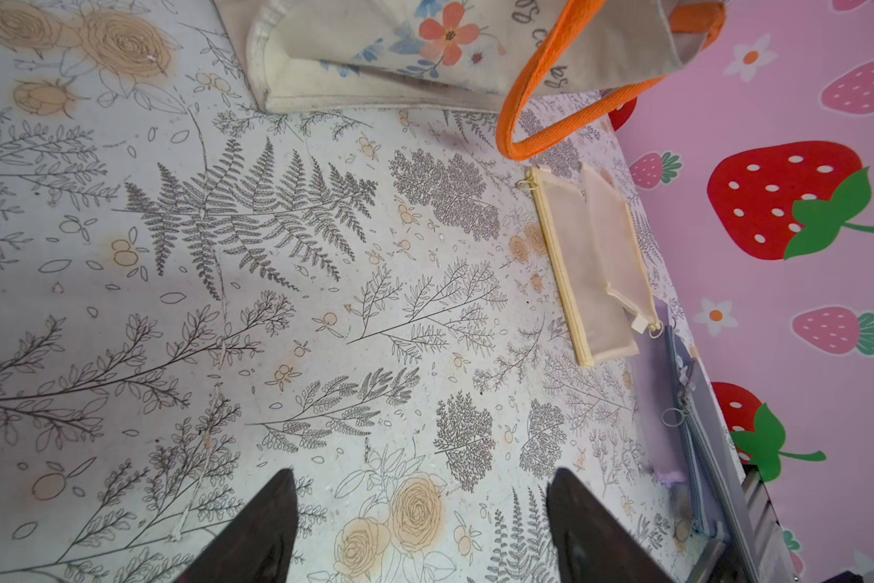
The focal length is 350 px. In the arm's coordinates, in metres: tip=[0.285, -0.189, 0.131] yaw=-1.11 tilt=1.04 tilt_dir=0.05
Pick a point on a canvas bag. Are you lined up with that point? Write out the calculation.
Canvas bag: pixel (452, 35)
Where the gripper would land, going straight down: (299, 471)
Offset right in the picture ≈ 0.034 m
Offset up in the picture ≈ 0.247 m
Picture right, in the arm's axes = (cos(yaw), sin(yaw)) = (cos(-1.11), sin(-1.11)) = (0.445, -0.896)
Picture up, in the arm's axes = (-sin(yaw), cos(yaw)) = (0.896, 0.445)
Move = offset right × picture right + offset up × picture up = 0.034 × (0.445, -0.896) + 0.247 × (0.896, 0.445) = (0.236, 0.079) m
Target = tip + move = (0.285, -0.189) + (0.236, 0.079) = (0.521, -0.110) m
Length of the move = √(0.236² + 0.079²) = 0.249 m
Lined up (within 0.02 m)? 0.249 ≥ 0.02, so no
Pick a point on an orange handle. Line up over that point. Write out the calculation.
Orange handle: pixel (694, 18)
Where the gripper would land, going straight down: (299, 471)
Offset right in the picture ≈ 0.182 m
Offset up in the picture ≈ 0.272 m
Picture right, in the arm's axes = (cos(yaw), sin(yaw)) = (cos(-1.11), sin(-1.11)) = (0.445, -0.896)
Picture up, in the arm's axes = (-sin(yaw), cos(yaw)) = (0.896, 0.445)
Move = offset right × picture right + offset up × picture up = 0.182 × (0.445, -0.896) + 0.272 × (0.896, 0.445) = (0.325, -0.042) m
Target = tip + move = (0.285, -0.189) + (0.325, -0.042) = (0.610, -0.231) m
Length of the move = √(0.325² + (-0.042)²) = 0.328 m
Lined up before moving (within 0.02 m)? 0.328 ≥ 0.02, so no
